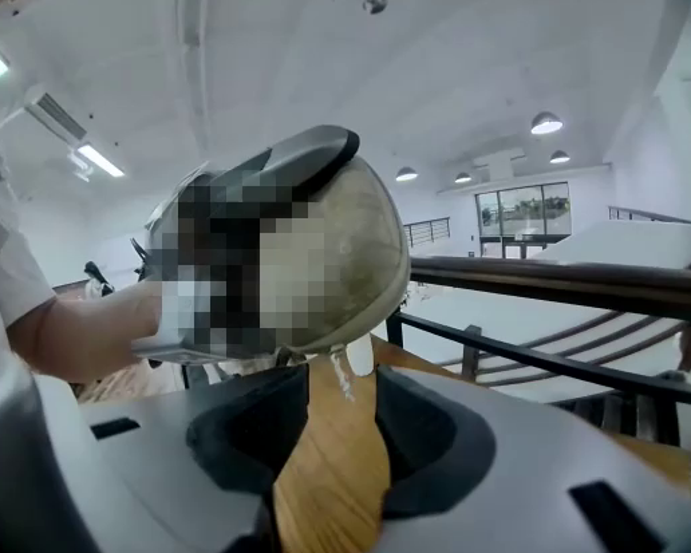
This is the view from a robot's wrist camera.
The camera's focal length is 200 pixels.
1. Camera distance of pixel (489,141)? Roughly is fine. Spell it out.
Three hundred seventy-one centimetres
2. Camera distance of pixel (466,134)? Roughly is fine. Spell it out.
Three hundred sixty-seven centimetres
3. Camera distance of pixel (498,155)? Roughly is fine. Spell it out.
Three hundred eighty-nine centimetres
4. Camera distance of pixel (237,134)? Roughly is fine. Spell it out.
Two hundred eighty-six centimetres
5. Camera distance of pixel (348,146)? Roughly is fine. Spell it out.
Ten centimetres
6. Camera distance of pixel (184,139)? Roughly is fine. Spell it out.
Two hundred forty-two centimetres
